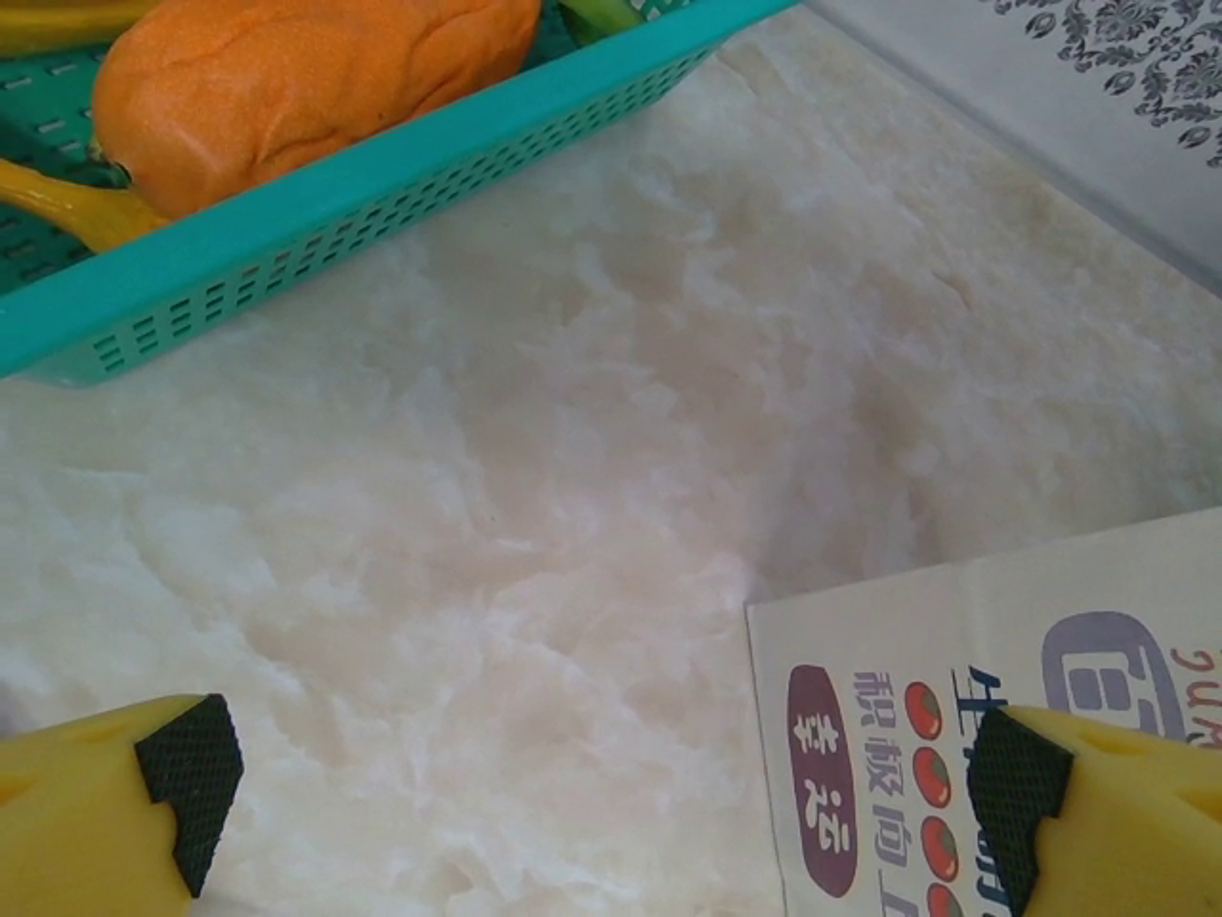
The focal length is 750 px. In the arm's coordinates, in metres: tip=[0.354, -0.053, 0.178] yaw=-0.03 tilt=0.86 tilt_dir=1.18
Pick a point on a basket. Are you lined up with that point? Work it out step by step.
Basket: pixel (401, 182)
Spot straight below the gripper: (403, 727)
Gap right in the image ~ -0.028 m
Gap up in the image ~ 0.121 m
Image right, in the arm's axes = (cos(yaw), sin(yaw)) = (cos(-0.03), sin(-0.03)) = (1.000, -0.030)
Image up, in the arm's axes = (-sin(yaw), cos(yaw)) = (0.030, 1.000)
Move = gap right * image right + gap up * image up = -0.028 * (1.000, -0.030) + 0.121 * (0.030, 1.000) = (-0.024, 0.122) m
Target = tip + move = (0.354, -0.053) + (-0.024, 0.122) = (0.330, 0.069) m
Distance to move = sqrt((-0.024)**2 + 0.122**2) = 0.124 m
Lined up (within 0.02 m)? 0.124 >= 0.02, so no
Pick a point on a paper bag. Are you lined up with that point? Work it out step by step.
Paper bag: pixel (898, 660)
Spot straight below the gripper: (403, 727)
Gap right in the image ~ 0.122 m
Gap up in the image ~ 0.020 m
Image right, in the arm's axes = (cos(yaw), sin(yaw)) = (cos(-0.03), sin(-0.03)) = (1.000, -0.030)
Image up, in the arm's axes = (-sin(yaw), cos(yaw)) = (0.030, 1.000)
Move = gap right * image right + gap up * image up = 0.122 * (1.000, -0.030) + 0.020 * (0.030, 1.000) = (0.123, 0.016) m
Target = tip + move = (0.354, -0.053) + (0.123, 0.016) = (0.477, -0.037) m
Distance to move = sqrt(0.123**2 + 0.016**2) = 0.124 m
Lined up (within 0.02 m)? 0.124 >= 0.02, so no
